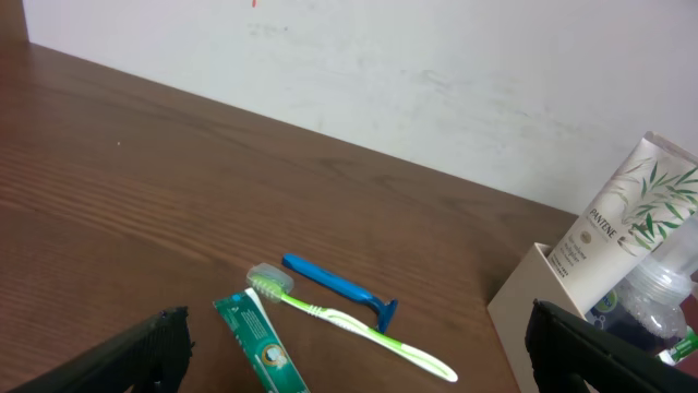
The left-right offset of the blue razor with respect to the end effector is 50mm left.
The green toothpaste tube at pixel (241, 310) lies to the gripper's left.
Distance from the claw tips to the green-and-white toothbrush is estimated at 215mm.
Depth-wise, along the approach, the green toothpaste tube at pixel (241, 310) lies in front of the fingers by 134mm.
